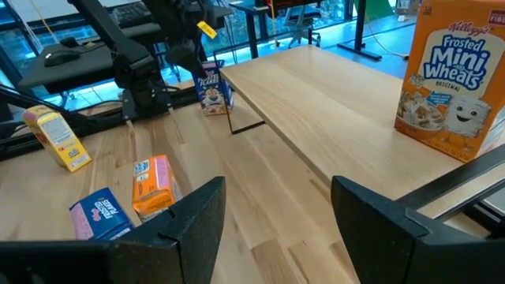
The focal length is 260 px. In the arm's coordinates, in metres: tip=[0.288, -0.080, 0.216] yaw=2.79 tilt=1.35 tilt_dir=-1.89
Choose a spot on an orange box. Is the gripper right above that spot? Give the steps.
Orange box: at (451, 110)
Going straight down, the gripper lands: below the image
Offset right in the image ≈ 0.142 m
Offset up in the image ≈ 0.103 m
Image right, in the arm's axes = (cos(yaw), sin(yaw)) = (cos(2.79), sin(2.79)) = (-0.939, 0.344)
Image up, in the arm's axes = (-sin(yaw), cos(yaw)) = (-0.344, -0.939)
Move = offset right * image right + offset up * image up = 0.142 * (-0.939, 0.344) + 0.103 * (-0.344, -0.939) = (-0.169, -0.048) m
Target = tip + move = (0.288, -0.080) + (-0.169, -0.048) = (0.119, -0.128) m
Length of the move = sqrt((-0.169)^2 + (-0.048)^2) = 0.176 m
Lined up (within 0.02 m)? 0.176 >= 0.02, so no
